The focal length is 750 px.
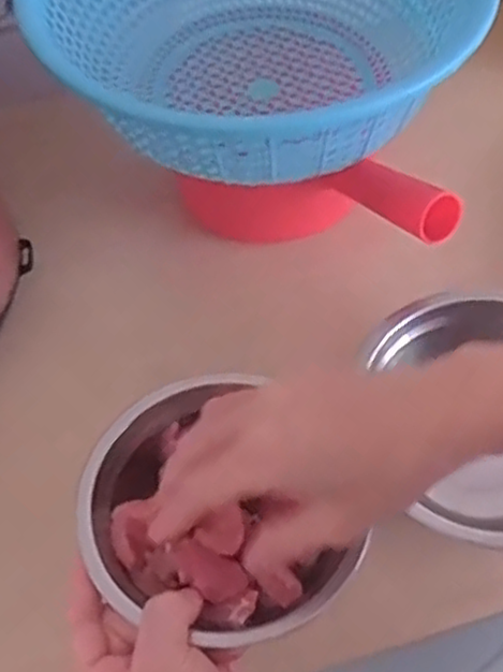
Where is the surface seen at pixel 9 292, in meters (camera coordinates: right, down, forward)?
(-0.182, -0.032, 0.579)

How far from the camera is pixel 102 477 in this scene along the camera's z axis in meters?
0.406

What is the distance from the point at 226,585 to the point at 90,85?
303mm

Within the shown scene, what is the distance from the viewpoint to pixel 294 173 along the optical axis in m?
0.510

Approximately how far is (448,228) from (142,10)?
31.6cm

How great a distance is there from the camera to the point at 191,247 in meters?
0.666

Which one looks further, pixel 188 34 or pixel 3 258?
pixel 188 34

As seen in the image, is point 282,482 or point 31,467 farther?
point 31,467

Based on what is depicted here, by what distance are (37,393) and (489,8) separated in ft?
1.434

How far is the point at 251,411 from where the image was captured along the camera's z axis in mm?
330

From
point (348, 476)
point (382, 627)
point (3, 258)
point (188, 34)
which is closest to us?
point (348, 476)

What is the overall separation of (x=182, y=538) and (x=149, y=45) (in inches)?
16.48

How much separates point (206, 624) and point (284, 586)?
0.136 ft

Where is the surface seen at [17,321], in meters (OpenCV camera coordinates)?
(-0.189, -0.011, 0.623)

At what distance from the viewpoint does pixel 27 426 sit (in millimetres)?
607

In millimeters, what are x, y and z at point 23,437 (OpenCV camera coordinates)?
(-180, 81, 606)

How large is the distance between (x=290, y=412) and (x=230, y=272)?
361mm

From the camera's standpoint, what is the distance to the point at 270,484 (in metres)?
0.314

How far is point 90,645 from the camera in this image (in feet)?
1.169

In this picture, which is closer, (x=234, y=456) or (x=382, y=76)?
(x=234, y=456)

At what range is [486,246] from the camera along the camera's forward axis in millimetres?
727

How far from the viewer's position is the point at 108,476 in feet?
1.342

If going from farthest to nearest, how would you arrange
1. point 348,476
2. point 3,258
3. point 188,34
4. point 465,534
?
point 188,34
point 3,258
point 465,534
point 348,476
